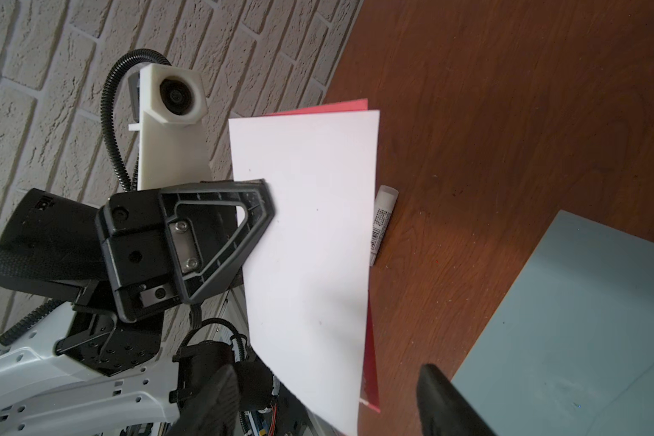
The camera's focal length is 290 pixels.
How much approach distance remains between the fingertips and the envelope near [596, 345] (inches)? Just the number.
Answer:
2.9
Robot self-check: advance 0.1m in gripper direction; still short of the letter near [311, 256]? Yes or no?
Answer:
no
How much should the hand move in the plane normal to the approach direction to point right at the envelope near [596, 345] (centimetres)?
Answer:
18.7 to the right and 7.3 down
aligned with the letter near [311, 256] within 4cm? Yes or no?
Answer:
yes
